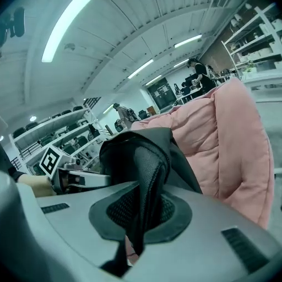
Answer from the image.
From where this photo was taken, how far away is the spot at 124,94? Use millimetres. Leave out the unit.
4588

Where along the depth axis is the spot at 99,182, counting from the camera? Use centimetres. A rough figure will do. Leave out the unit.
17

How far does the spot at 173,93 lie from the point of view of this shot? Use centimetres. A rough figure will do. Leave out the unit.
507

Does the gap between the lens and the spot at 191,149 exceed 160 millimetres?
Yep.

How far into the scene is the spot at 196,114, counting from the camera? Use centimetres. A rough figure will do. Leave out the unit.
29

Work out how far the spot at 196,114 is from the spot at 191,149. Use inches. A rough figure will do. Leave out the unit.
6

